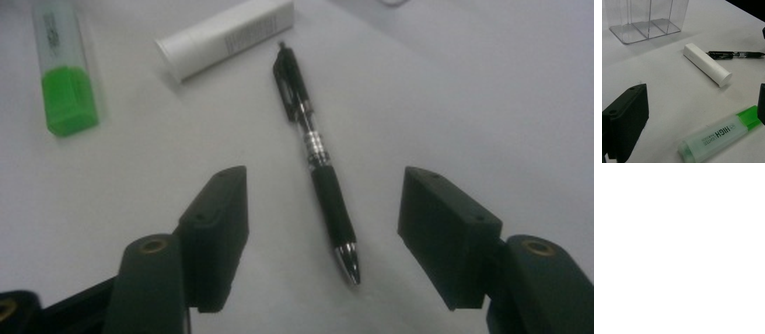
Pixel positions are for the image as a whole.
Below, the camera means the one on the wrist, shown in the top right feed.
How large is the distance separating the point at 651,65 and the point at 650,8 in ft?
0.281

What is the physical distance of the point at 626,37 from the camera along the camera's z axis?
9.14 inches

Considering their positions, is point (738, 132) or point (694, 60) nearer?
point (738, 132)

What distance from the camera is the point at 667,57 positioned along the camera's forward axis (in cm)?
24.3

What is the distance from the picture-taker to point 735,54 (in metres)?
0.281

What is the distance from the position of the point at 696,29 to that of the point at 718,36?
0.172ft

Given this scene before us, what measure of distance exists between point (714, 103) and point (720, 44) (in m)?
0.164

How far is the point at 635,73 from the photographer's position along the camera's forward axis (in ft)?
0.672

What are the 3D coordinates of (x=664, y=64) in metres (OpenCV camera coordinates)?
(-0.028, -0.026, 0.230)

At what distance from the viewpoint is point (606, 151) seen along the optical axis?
0.067 metres

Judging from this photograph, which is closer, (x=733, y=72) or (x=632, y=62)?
(x=632, y=62)

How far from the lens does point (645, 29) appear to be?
0.803 ft

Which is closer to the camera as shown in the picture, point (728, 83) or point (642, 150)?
point (642, 150)

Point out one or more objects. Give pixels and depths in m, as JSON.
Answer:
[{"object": "green highlighter", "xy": [721, 134], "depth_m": 0.153}]

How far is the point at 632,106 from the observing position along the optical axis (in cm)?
7.7

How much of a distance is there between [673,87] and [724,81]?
0.246 ft

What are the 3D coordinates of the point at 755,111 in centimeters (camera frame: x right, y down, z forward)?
(9.2, 3.9, 18.4)

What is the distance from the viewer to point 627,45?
241 mm
